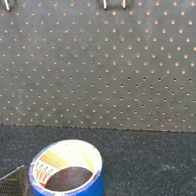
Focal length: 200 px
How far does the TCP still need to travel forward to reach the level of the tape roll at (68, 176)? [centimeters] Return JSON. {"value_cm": 12.9}
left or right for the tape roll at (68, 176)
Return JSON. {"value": "left"}
